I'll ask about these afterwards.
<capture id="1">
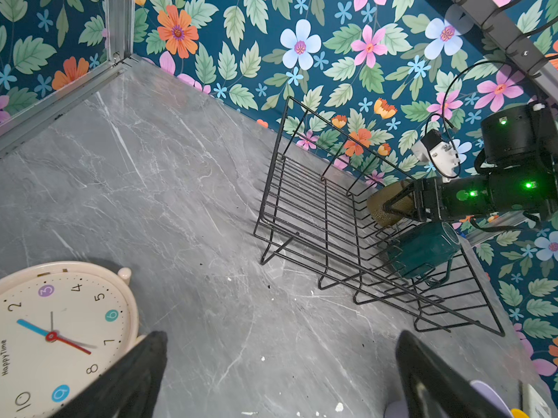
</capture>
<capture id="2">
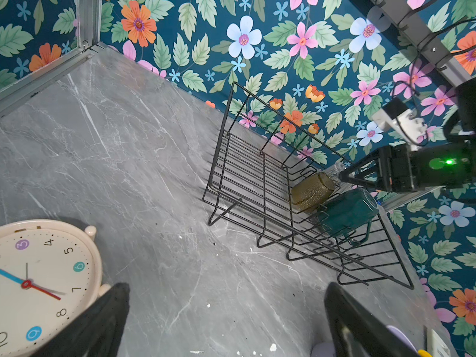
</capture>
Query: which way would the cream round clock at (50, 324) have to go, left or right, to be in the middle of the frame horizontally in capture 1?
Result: Right
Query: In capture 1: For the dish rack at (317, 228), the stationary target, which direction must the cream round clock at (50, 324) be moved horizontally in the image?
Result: Right
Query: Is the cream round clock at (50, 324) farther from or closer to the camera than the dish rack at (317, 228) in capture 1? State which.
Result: Closer
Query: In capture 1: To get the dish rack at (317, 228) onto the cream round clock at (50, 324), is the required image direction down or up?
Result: Down
